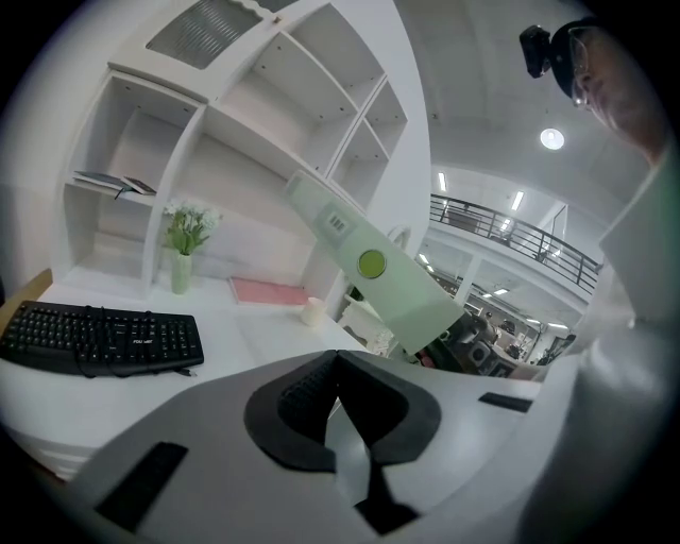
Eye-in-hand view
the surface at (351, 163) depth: 81.1 centimetres
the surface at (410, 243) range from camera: 198.9 centimetres
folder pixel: (372, 271)
